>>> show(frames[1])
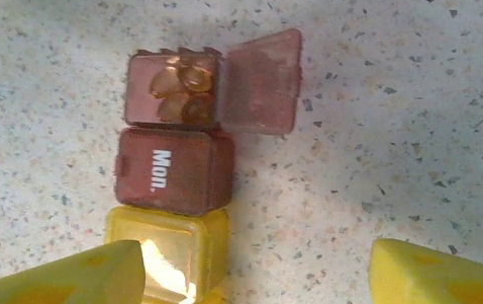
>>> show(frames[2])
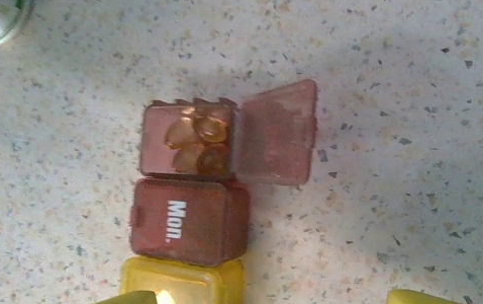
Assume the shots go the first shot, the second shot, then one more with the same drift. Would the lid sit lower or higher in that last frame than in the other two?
lower
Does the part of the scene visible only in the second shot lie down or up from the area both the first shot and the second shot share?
up
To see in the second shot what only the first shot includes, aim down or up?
down
